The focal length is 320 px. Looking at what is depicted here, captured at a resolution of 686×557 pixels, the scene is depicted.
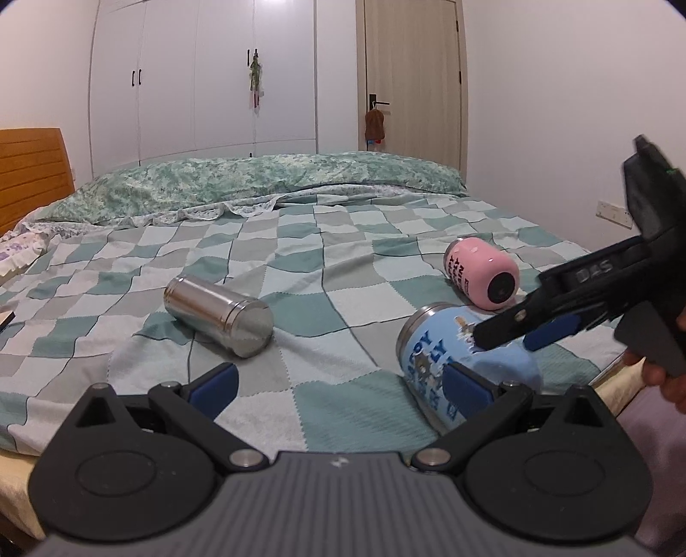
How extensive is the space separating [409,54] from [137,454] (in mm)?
2674

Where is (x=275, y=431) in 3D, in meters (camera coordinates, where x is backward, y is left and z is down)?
(-0.233, 0.053, 0.116)

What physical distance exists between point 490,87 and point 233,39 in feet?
6.283

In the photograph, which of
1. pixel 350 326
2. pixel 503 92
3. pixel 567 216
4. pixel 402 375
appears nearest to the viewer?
pixel 402 375

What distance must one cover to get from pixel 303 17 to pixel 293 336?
2.396 metres

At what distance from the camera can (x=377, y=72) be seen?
1.979 metres

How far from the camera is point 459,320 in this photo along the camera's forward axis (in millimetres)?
242

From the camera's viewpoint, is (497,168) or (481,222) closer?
(481,222)

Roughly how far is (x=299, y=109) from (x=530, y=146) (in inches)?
62.88

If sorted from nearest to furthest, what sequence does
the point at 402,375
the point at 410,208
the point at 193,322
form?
the point at 402,375, the point at 193,322, the point at 410,208

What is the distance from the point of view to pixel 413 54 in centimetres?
195.6

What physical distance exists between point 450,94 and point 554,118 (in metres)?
0.976

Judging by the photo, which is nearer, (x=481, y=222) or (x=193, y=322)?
(x=193, y=322)

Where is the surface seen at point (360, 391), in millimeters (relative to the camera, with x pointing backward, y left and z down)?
(-276, -17, 95)

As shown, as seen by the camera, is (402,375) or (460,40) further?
(460,40)

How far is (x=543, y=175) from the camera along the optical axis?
1.648 meters

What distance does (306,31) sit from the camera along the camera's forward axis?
1.745 metres

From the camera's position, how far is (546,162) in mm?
1593

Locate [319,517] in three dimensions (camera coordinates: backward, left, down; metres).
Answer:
(-0.044, 0.004, 0.040)

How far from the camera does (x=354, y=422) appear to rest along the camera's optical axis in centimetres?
24.3

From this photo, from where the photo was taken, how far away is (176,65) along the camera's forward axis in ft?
5.376

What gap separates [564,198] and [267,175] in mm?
1654

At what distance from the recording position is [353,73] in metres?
1.951
